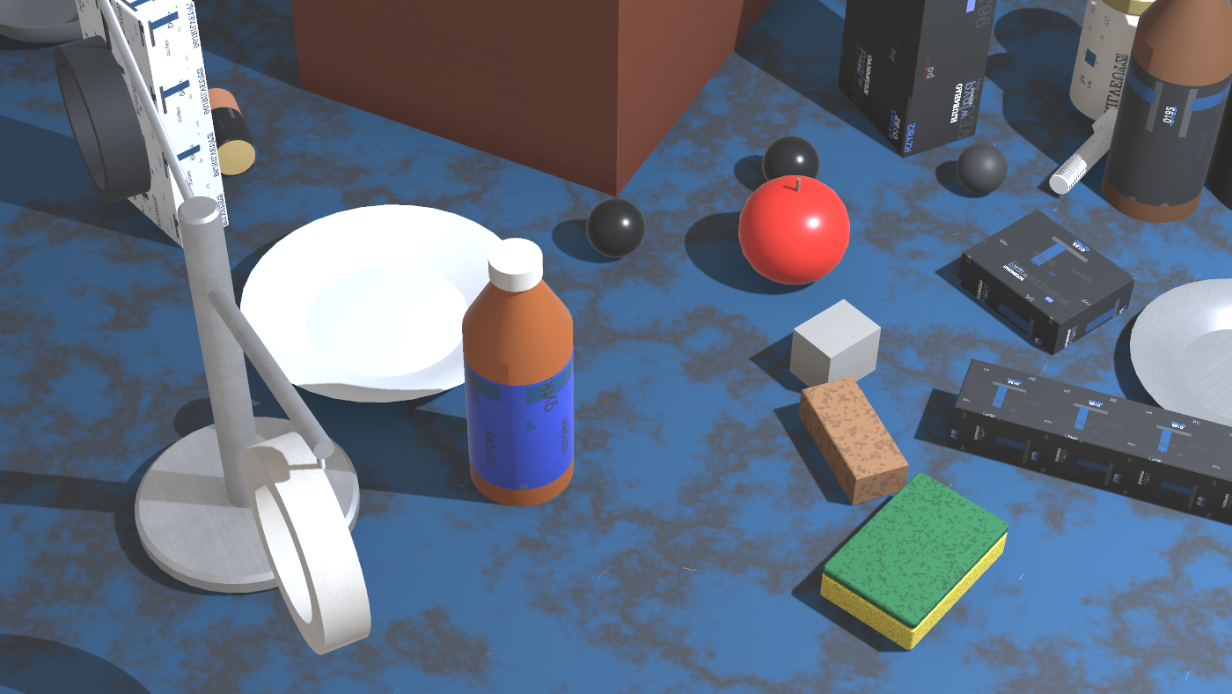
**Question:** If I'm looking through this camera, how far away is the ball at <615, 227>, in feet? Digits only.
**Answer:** 4.6

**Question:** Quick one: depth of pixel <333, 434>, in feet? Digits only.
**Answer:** 4.3

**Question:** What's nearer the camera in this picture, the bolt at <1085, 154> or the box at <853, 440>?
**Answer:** box

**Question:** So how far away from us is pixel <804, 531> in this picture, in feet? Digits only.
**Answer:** 4.1

